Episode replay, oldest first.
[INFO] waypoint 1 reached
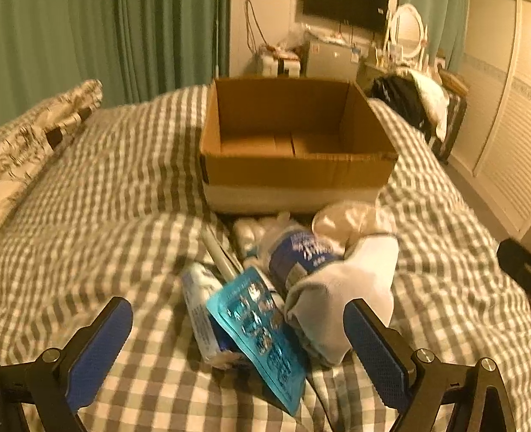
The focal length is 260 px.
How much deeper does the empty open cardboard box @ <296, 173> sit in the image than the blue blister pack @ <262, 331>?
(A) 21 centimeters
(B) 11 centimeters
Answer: (B) 11 centimeters
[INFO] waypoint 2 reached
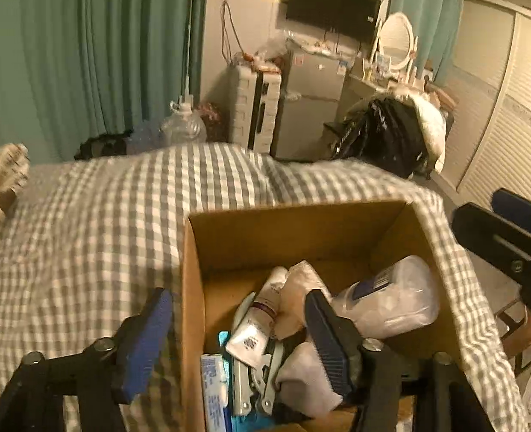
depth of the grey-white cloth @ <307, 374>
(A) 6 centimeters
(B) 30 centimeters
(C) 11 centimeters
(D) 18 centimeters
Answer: (D) 18 centimeters
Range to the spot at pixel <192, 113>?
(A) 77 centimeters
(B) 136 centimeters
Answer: (B) 136 centimeters
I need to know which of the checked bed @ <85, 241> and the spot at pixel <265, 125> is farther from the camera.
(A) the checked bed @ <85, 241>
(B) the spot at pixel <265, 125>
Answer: (B) the spot at pixel <265, 125>
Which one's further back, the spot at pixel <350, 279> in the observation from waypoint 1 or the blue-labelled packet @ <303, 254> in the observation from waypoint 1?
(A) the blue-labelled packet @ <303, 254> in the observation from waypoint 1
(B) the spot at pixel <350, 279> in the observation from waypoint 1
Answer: (A) the blue-labelled packet @ <303, 254> in the observation from waypoint 1
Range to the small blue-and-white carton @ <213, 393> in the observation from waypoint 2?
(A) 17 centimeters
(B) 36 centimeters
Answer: (A) 17 centimeters
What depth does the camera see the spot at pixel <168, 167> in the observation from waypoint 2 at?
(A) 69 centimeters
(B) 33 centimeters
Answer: (B) 33 centimeters
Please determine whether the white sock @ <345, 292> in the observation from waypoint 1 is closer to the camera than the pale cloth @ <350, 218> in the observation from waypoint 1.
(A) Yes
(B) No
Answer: (A) Yes
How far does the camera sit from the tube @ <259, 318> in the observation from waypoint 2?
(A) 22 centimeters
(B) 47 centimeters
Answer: (A) 22 centimeters
